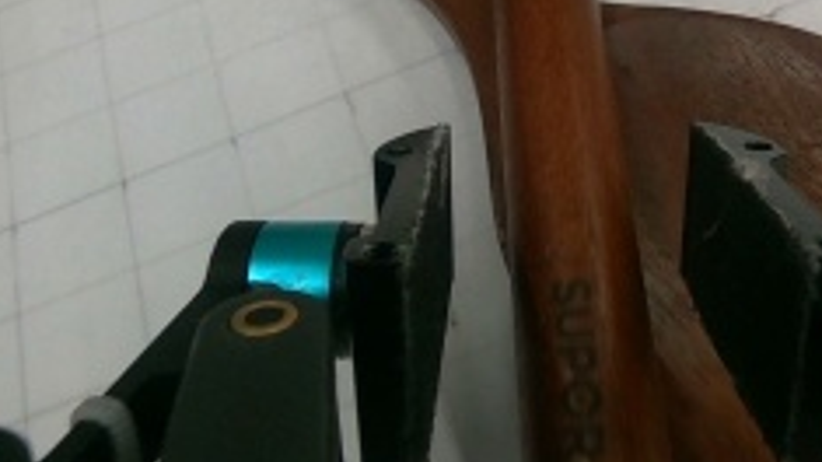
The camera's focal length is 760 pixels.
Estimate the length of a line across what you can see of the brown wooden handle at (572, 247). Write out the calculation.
Real span: about 1.5 cm
Endpoints: (507, 254), (633, 242)
Span in pixels = sqrt((633 - 507)^2 + (254 - 242)^2) = 127 px
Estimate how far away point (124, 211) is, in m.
0.15
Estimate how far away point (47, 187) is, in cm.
15.6
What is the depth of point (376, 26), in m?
0.16
